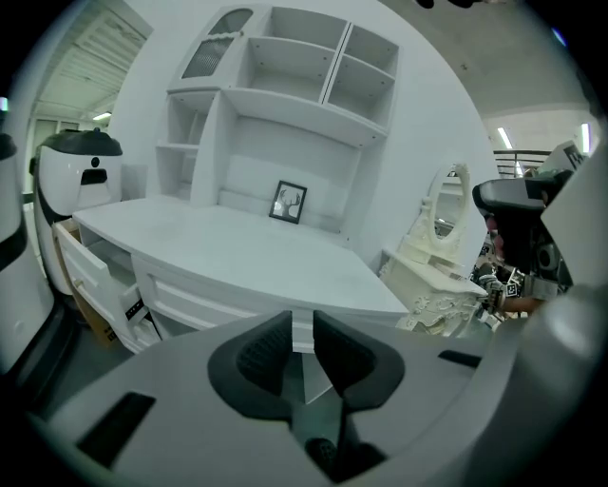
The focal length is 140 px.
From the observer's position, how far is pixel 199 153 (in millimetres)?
445

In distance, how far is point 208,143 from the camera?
0.463 meters

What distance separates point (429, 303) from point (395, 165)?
0.821 meters

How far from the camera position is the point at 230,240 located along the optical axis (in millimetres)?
364

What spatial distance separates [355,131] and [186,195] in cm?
92.7

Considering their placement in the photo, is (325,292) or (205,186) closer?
(325,292)

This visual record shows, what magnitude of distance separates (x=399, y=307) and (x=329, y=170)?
72.3cm

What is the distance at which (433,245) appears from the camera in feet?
3.027

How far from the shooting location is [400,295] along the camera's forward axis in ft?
2.363

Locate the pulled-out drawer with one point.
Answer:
(89, 277)

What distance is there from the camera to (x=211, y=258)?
258mm

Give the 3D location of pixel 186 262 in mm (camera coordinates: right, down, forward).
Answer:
(-214, 39, 215)

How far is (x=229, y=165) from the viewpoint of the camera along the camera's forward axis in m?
0.684

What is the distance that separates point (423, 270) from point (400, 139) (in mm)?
824

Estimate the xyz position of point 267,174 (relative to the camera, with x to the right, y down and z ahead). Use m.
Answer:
(-0.204, -0.360, 0.722)

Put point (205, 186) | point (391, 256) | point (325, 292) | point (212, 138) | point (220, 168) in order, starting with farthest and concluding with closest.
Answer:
point (391, 256), point (220, 168), point (205, 186), point (212, 138), point (325, 292)

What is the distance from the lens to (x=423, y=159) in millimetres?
752

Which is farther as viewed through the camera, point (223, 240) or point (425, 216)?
point (425, 216)
